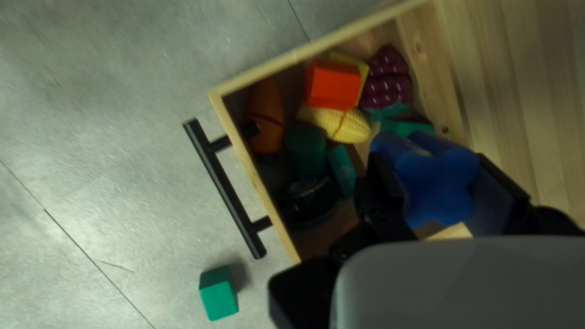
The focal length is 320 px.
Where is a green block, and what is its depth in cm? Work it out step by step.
Position in the image: (218, 295)
Edge pixels: (201, 298), (234, 288)
Apparent size = sqrt((234 - 201)^2 + (298 - 288)^2) = 34 px
Physical size: about 3.4 cm
Distance = focal length * physical size / apparent size = 320 * 3.4 / 34 = 32.0 cm
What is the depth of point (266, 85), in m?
0.289
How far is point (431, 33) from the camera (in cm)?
25.6
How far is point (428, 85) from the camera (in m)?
0.292
